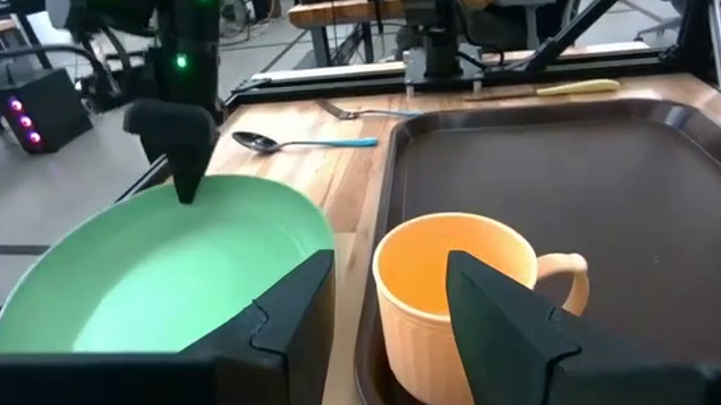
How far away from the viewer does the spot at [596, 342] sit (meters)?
Estimated at 0.063 meters.
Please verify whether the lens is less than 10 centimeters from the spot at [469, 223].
No.
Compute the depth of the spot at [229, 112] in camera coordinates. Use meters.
The depth is 0.737 meters.
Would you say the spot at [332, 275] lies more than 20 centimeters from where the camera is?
No.
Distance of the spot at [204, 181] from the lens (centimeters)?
41.6 centimeters from the camera.
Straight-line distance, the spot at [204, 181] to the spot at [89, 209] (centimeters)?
approx 232.3 centimeters
